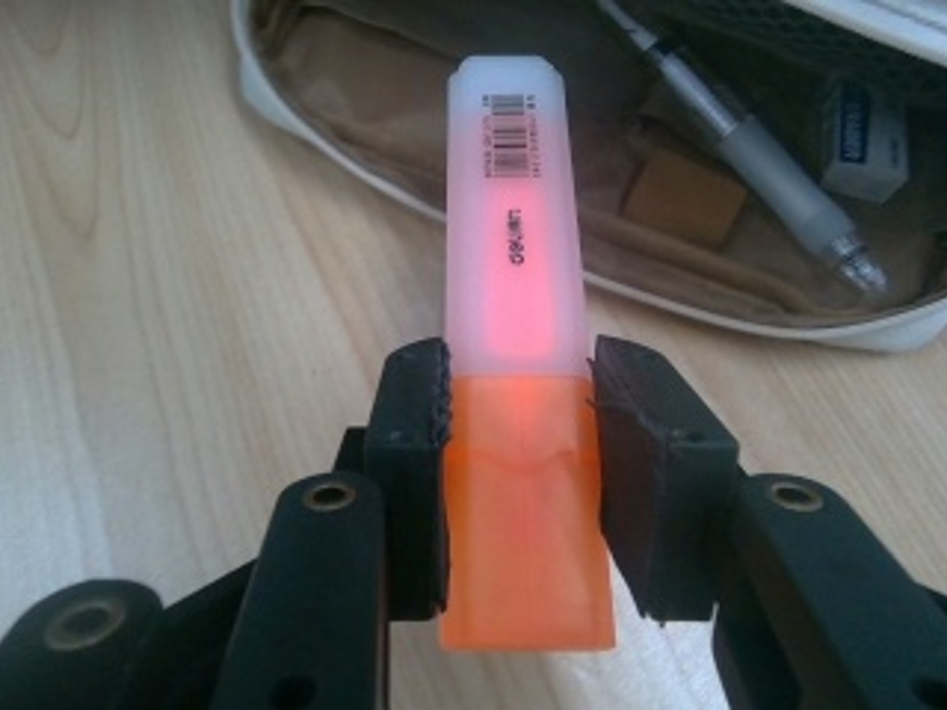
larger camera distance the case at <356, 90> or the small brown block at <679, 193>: the case
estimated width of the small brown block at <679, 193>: 2.6 centimeters
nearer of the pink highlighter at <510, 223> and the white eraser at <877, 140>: the pink highlighter
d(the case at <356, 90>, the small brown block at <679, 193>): 10.1 centimeters
